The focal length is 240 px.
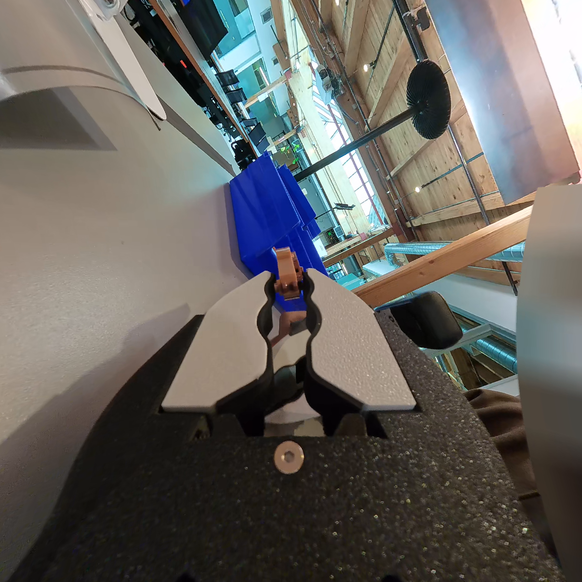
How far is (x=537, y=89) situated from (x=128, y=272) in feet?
9.258

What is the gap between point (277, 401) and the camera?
21.3cm

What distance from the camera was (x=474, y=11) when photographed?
176.3 cm

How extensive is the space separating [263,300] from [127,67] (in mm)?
368

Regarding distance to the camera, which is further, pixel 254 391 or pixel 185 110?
pixel 185 110

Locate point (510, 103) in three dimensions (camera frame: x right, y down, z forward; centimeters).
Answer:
(161.3, -137.5, 179.1)

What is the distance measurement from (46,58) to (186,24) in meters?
3.266

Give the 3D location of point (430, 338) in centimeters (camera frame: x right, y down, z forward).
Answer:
(10.6, 3.6, 18.5)

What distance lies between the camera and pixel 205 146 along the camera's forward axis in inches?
18.98

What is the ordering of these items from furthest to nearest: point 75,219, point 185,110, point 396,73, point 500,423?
point 396,73 > point 185,110 > point 500,423 > point 75,219

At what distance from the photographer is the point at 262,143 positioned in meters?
4.851

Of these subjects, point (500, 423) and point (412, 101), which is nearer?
point (500, 423)

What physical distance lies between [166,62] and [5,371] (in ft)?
8.696

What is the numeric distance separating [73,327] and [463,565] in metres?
0.141

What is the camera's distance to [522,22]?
5.556ft

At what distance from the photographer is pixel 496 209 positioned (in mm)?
3184

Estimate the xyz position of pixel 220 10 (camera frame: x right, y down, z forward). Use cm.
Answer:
(-141.4, -561.1, 487.8)

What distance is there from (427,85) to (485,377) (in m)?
4.498

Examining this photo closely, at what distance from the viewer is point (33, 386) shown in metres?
0.085

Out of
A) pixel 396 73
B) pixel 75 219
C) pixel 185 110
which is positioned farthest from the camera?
pixel 396 73

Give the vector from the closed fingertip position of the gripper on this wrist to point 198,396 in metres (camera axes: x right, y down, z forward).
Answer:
(-0.024, 0.038, -0.079)

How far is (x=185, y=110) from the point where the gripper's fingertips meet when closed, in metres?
0.497

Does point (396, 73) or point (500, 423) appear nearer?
point (500, 423)

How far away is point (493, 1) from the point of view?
1.722m

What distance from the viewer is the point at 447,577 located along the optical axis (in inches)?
1.43

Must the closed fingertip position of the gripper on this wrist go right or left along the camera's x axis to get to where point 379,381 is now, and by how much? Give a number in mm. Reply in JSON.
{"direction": "right", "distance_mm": 26}

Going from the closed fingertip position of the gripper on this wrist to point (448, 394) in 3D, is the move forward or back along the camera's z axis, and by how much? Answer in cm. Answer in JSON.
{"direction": "back", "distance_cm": 7.8}
